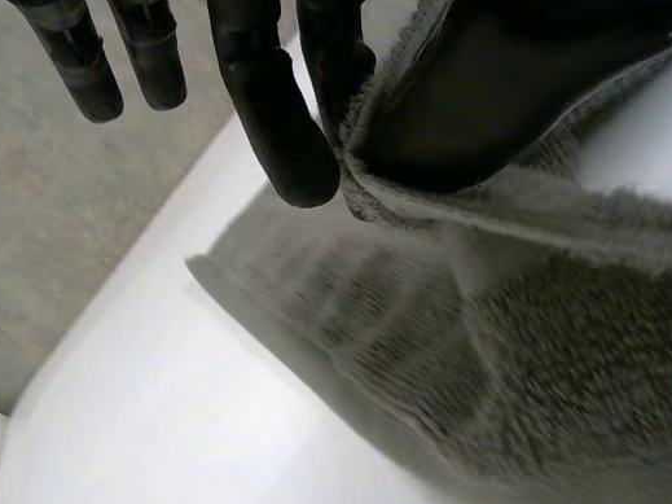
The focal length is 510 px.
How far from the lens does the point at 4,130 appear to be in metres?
0.57

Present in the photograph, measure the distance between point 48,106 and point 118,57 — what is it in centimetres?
10.3

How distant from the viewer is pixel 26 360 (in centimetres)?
63.9

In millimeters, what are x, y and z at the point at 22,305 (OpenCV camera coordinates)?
(-398, 67, 624)

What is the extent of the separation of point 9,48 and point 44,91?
0.06 meters

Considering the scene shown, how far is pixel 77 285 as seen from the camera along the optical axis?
648 mm

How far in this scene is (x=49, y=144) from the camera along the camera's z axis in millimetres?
600

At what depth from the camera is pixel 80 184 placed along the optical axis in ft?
2.05

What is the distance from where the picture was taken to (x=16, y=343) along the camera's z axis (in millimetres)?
630

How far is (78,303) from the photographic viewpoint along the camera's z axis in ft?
2.14

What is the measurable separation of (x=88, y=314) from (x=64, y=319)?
0.05m

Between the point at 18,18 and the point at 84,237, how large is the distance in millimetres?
264

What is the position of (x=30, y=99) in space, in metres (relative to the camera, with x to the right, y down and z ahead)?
(-0.361, -0.181, 0.581)

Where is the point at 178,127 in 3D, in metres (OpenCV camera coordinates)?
(-0.210, -0.165, 0.664)

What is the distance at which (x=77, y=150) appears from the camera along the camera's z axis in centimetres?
61.5

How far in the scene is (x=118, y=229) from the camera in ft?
2.15

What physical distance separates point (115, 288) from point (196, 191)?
0.15 metres

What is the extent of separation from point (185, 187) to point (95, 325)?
0.20m
